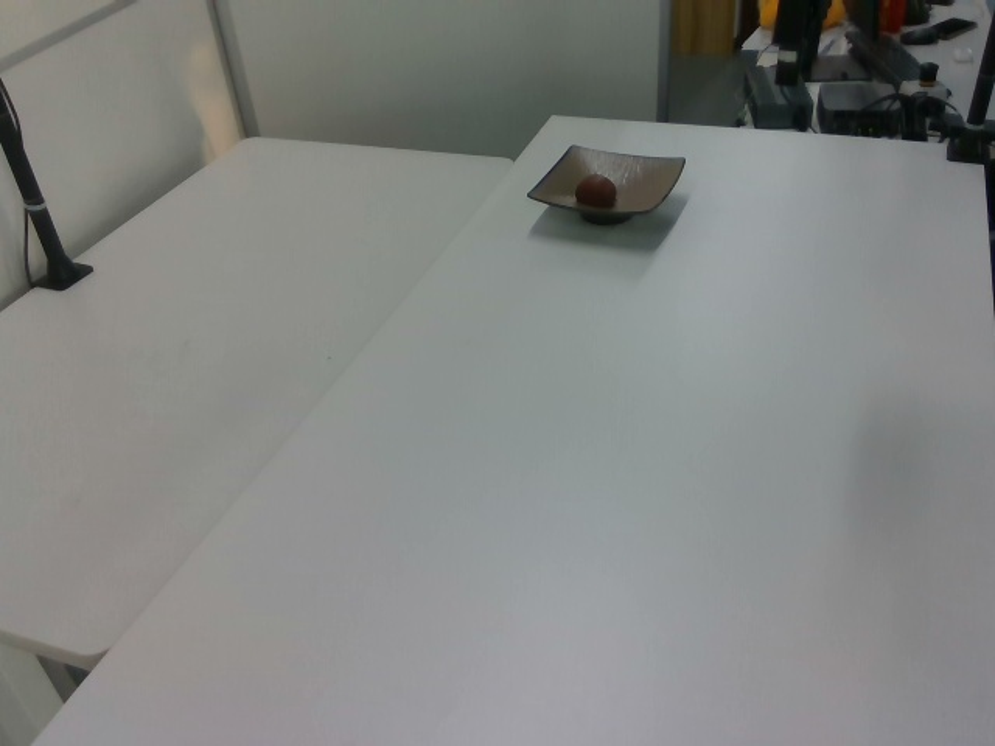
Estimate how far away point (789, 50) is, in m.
0.918
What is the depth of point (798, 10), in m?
0.882
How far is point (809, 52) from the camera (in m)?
1.007
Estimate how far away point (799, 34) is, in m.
0.892
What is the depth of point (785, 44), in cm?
90.1
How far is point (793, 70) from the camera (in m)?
0.934
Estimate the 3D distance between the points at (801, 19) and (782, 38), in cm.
2.4
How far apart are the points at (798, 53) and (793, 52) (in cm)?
0.9
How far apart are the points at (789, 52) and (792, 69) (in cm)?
1.8
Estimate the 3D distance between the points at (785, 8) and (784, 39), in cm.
2.8
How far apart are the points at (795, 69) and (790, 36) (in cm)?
4.3
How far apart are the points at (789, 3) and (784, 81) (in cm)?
7.8
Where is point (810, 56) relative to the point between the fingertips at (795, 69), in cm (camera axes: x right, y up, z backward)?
2.5, 2.2, -2.8
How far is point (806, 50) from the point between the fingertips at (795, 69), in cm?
4.4
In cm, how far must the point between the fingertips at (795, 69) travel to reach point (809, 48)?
4.4
